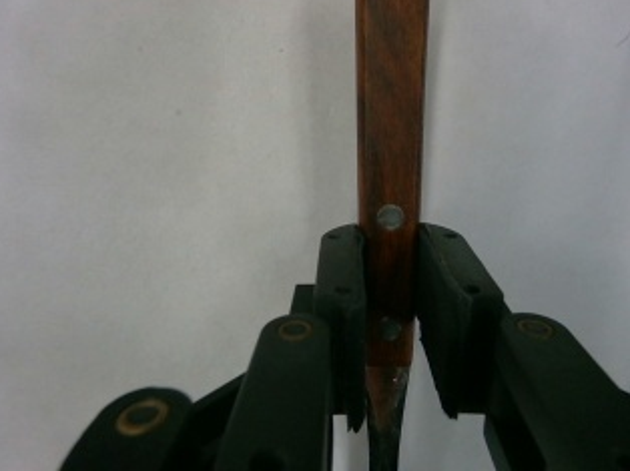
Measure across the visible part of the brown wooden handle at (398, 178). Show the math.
Actual size ~ 1.2 cm
Edges: (360, 178), (420, 178)
Apparent size = 420 - 360 = 60 px
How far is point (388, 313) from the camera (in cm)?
9.3
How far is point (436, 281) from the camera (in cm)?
8.1
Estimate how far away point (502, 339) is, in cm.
6.6
